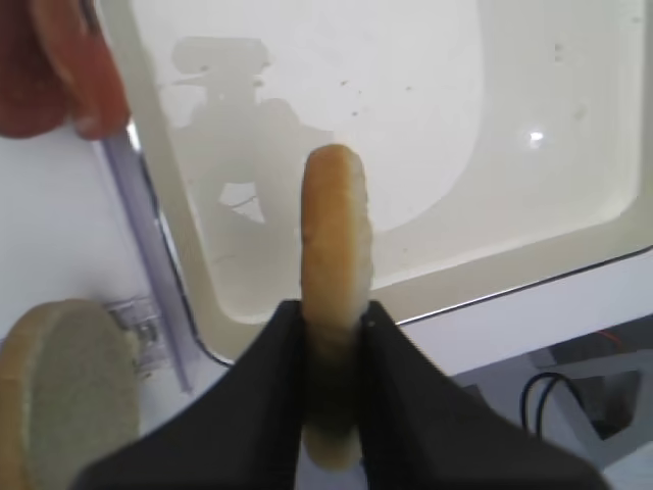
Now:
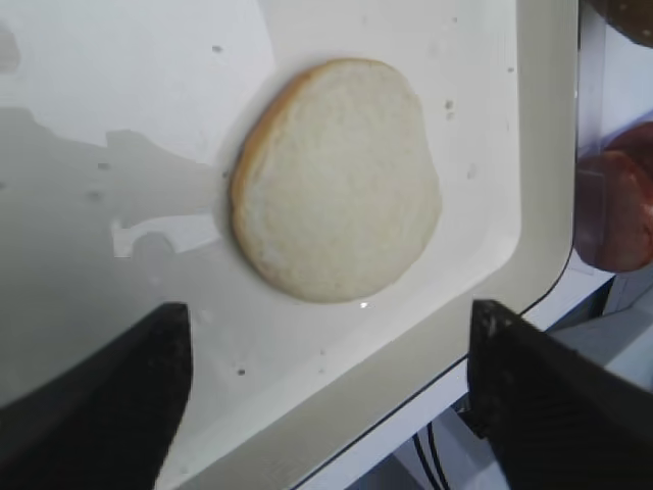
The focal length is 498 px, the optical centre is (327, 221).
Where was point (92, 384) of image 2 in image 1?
on the gripper
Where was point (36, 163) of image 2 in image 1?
[221, 61]
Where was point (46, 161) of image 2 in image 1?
[226, 60]
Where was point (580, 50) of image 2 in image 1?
out of view
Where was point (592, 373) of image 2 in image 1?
on the gripper
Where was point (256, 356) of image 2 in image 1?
hidden
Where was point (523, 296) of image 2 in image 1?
[623, 245]
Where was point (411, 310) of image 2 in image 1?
[499, 236]
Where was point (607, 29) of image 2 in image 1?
out of view
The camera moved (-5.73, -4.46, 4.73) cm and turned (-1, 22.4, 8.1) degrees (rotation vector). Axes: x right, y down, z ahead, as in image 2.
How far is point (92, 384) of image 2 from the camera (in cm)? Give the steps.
In image 1: it moves with the camera, so can't triangulate
Depth ≈ 8.1 cm
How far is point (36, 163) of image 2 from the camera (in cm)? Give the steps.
In image 1: (221, 61)
Lens distortion: small
Without the rotation = (221, 61) rotated by (1, -22.4, -8.1) degrees = (-44, 54)
Disparity in y = 54 − 163 = -109 px
Pixels from centre = 54 − 221 = -167 px
Depth = (focal length × move down − pixels from centre × move ahead) ÷ disparity = (498 × (-4.46) − (-167) × 4.73) ÷ (-109) = (-2221.08 − (-789.91)) ÷ (-109) = -1431.17 ÷ (-109) = 13.1 cm
